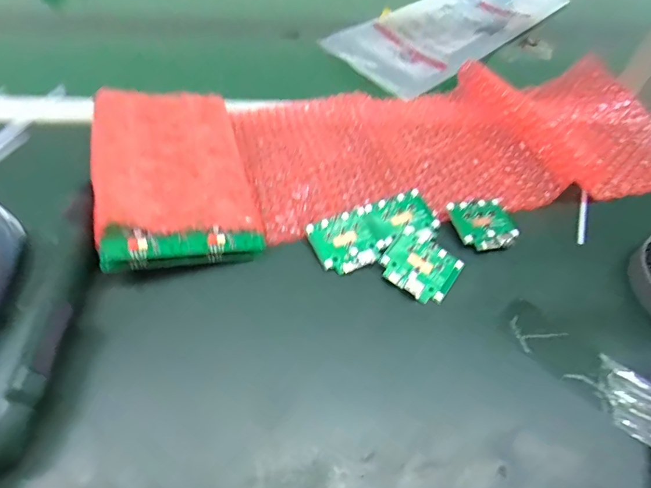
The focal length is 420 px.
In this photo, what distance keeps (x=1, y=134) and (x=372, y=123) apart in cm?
39.9

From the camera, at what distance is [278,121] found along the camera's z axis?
0.478m

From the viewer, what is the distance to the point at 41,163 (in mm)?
486

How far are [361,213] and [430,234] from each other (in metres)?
0.064

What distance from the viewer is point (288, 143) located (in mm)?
452

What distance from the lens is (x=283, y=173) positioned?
41.8cm

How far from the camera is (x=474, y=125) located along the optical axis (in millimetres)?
489

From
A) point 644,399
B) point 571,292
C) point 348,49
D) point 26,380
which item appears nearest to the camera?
point 26,380

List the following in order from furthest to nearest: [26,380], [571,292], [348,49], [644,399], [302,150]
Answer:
[348,49], [302,150], [571,292], [644,399], [26,380]

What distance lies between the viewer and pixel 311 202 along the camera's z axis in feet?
1.288

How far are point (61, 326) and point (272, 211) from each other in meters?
0.191

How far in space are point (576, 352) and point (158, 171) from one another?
367 mm

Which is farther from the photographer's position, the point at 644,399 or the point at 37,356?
the point at 644,399

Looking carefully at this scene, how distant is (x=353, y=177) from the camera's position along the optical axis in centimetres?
43.0

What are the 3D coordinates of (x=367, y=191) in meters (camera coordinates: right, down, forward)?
(0.040, -0.052, 0.418)

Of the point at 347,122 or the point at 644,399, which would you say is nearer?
the point at 644,399

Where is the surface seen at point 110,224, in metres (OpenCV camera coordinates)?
(-0.160, -0.015, 0.308)

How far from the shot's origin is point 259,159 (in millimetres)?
436

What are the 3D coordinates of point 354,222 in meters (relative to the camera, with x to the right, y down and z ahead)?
(0.025, -0.019, 0.381)

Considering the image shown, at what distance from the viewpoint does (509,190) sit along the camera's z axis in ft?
1.420

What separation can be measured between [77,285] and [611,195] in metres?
0.496

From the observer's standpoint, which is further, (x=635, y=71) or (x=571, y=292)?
(x=635, y=71)

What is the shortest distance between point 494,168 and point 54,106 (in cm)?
49.8
